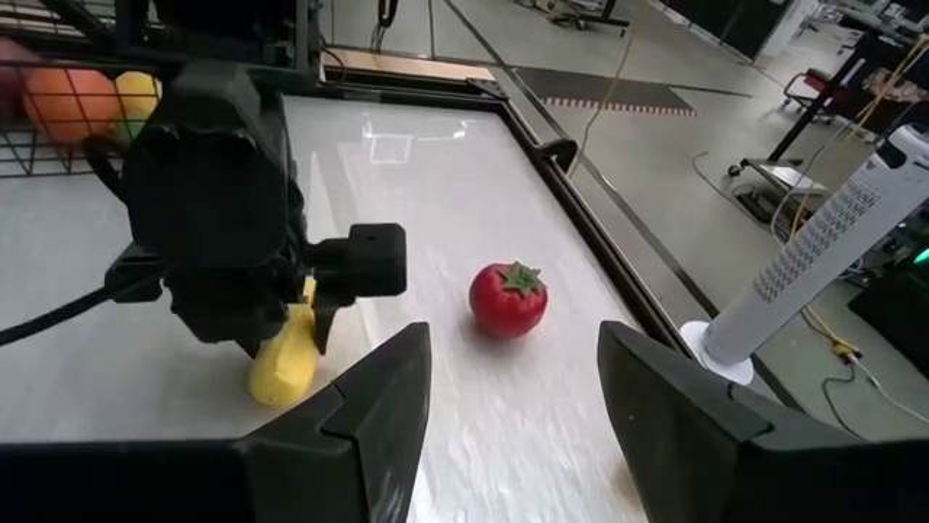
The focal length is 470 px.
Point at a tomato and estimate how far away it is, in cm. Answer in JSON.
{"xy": [508, 297], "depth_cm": 41.2}
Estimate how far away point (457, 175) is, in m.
0.644
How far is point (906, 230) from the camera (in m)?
2.371
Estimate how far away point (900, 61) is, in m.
2.322
